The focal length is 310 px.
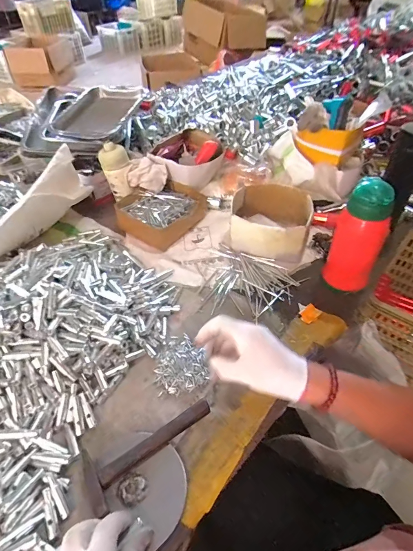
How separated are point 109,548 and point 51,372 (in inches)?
9.59

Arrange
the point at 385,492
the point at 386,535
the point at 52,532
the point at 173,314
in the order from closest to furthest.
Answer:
the point at 52,532
the point at 386,535
the point at 173,314
the point at 385,492

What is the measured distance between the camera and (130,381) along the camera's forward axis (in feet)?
1.617

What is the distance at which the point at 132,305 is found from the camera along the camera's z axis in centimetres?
55.1

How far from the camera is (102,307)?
502 mm

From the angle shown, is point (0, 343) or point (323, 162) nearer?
point (0, 343)

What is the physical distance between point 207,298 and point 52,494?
0.366 metres

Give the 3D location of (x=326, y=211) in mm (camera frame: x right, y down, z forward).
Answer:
(288, -154, 746)

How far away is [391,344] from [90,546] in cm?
97.3

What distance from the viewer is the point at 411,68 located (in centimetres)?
163.9

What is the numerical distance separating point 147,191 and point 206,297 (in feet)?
1.078

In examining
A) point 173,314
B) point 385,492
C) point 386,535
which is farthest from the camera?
point 385,492

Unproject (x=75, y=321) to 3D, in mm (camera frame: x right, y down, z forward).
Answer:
(-203, 71, 484)

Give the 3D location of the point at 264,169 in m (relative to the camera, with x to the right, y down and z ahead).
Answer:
(0.146, -0.265, 0.779)

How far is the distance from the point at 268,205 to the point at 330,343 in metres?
0.374

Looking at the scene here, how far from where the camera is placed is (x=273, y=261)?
657mm

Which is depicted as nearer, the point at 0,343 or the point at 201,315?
the point at 0,343

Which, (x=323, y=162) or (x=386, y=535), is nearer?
(x=386, y=535)

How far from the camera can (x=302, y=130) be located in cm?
71.9

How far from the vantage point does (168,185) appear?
76.4cm

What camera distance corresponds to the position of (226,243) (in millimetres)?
705

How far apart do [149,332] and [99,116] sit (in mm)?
575

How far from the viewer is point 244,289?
0.607 m
